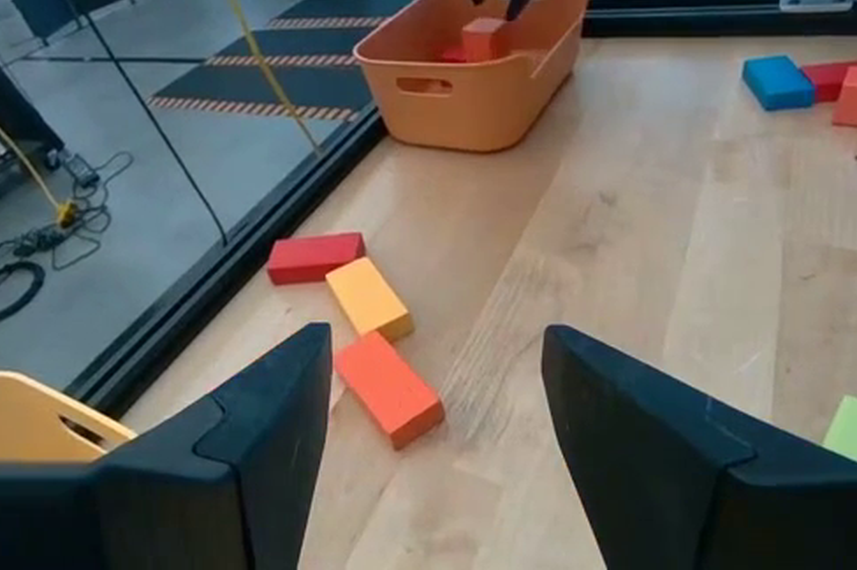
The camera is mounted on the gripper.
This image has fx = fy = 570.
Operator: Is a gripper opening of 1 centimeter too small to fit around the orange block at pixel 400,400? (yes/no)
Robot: Yes
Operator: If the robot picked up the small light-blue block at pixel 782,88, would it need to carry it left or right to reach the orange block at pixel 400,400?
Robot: Left
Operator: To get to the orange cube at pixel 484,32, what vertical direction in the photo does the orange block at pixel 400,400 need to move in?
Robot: Up
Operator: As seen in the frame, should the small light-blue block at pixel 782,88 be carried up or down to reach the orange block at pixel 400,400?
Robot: Down
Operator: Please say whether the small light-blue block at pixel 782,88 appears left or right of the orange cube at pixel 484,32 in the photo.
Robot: Right
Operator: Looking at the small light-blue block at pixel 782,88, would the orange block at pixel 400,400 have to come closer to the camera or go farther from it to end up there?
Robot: Farther
